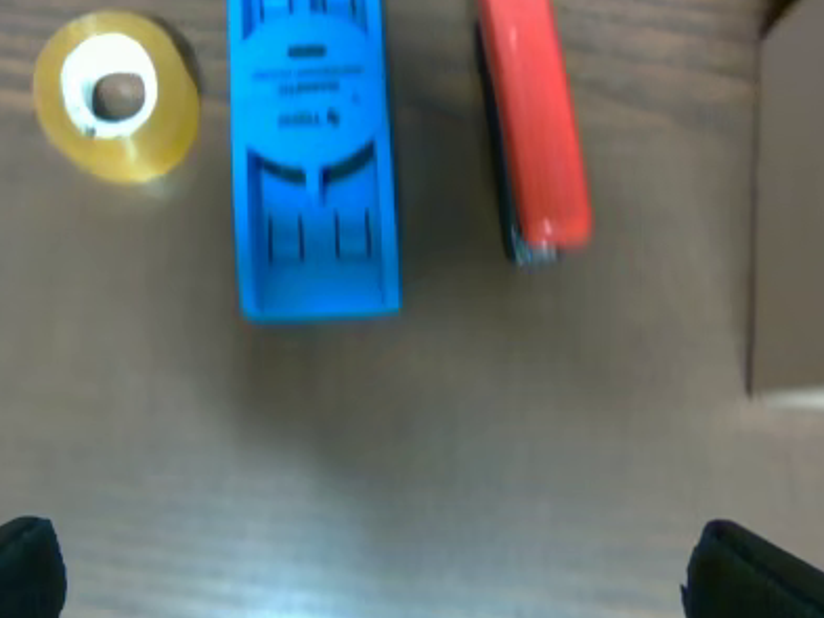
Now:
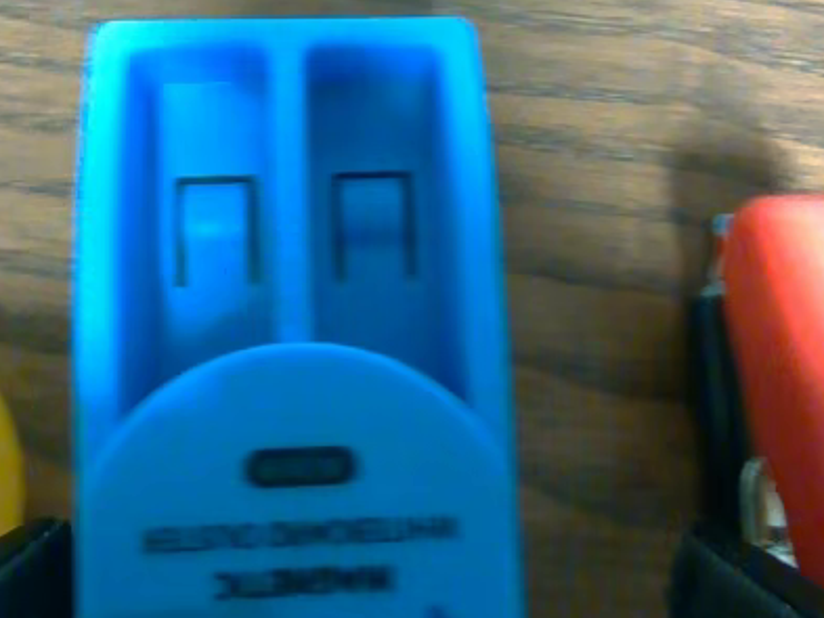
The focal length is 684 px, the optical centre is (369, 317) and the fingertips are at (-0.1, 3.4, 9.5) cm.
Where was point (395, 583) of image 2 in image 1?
[339, 87]
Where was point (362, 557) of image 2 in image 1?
[328, 79]
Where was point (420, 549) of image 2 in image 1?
[349, 76]
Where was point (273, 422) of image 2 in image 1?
[296, 37]
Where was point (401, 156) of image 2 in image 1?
out of view
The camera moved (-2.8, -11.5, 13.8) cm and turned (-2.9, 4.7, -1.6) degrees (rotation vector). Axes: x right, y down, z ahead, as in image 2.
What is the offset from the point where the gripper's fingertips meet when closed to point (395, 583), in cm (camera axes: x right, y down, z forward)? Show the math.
In image 1: (339, 87)
Lens distortion: small
With the camera's turn undone = (339, 87) rotated by (2.9, -4.7, 1.6) degrees = (288, 44)
Shift in y = 44 - 583 = -539 px
Pixels from centre = 44 - 317 = -273 px
Depth = (focal length * move down - pixels from centre * move ahead) / shift = (684 * (-11.5) - (-273) * 13.8) / (-539) = (-7866 - (-3767.4)) / (-539) = -4098.6 / (-539) = 7.6 cm
Right of the camera = (x - centre x) * depth / focal length = (395 - 369) * 7.6 / 684 = 0.3 cm
Down from the camera = (y - centre y) * depth / focal length = (583 - 317) * 7.6 / 684 = 3.0 cm
Offset = (right, down, depth) - fingertips = (0.3, 3.0, 7.6) - (-0.1, 3.4, 9.5) = (0.4, -0.4, -1.9) cm
If I closed now, would that point be between the fingertips? maybe
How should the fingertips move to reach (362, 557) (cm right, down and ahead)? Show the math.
In image 1: (328, 79)
Lens distortion: small
With the camera's turn undone = (328, 79) rotated by (2.9, -4.7, 1.6) degrees = (277, 35)
Shift in y = 35 - 557 = -522 px
Pixels from centre = 35 - 317 = -282 px
Depth = (focal length * move down - pixels from centre * move ahead) / shift = (684 * (-11.5) - (-282) * 13.8) / (-522) = (-7866 - (-3891.6)) / (-522) = -3974.4 / (-522) = 7.6 cm
Right of the camera = (x - centre x) * depth / focal length = (362 - 369) * 7.6 / 684 = -0.1 cm
Down from the camera = (y - centre y) * depth / focal length = (557 - 317) * 7.6 / 684 = 2.7 cm
Offset = (right, down, depth) - fingertips = (-0.1, 2.7, 7.6) - (-0.1, 3.4, 9.5) = (0.0, -0.7, -1.9) cm
If I closed now, would that point be between the fingertips? maybe
